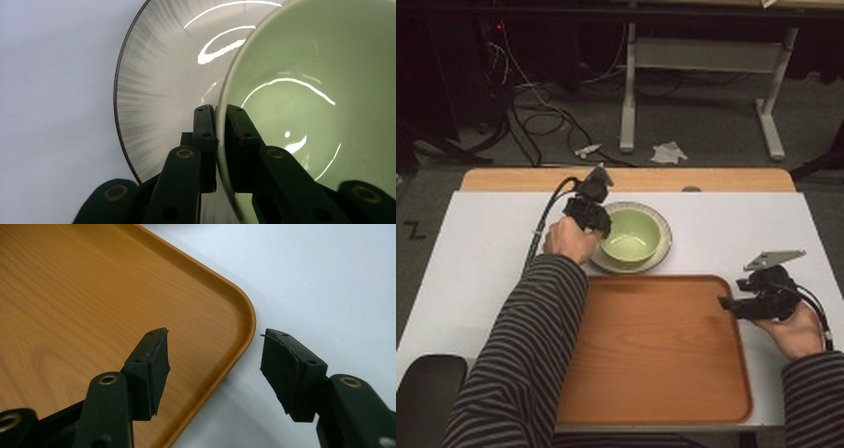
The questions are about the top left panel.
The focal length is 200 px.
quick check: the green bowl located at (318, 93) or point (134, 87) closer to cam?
point (134, 87)
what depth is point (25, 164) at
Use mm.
~127 mm
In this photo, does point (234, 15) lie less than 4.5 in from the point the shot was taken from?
no
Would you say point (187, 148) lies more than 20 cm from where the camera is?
no
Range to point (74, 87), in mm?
~135 mm
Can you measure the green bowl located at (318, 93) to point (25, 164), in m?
~0.206 m
